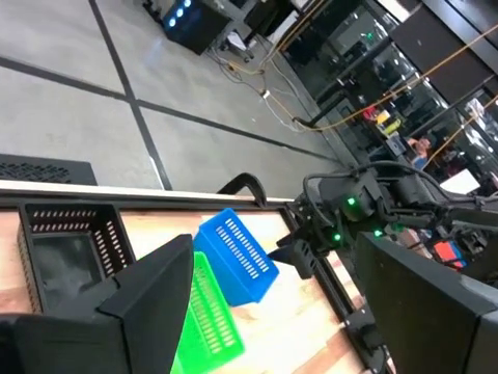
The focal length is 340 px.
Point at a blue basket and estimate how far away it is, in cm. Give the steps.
Position in the image: (223, 240)
Opposite edges: (209, 220), (261, 298)
Size in the image = √((261 - 209)² + (298 - 220)²) = 94 px
Real size ≈ 15.9 cm
Depth = focal length · real size / size in the image = 340 · 15.9 / 94 = 57.5 cm
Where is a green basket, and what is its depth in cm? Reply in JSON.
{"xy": [210, 343], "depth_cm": 44.7}
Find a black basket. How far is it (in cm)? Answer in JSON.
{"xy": [76, 250], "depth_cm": 41.6}
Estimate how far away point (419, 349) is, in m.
0.07
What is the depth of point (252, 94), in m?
3.99
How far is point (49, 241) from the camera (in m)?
0.40
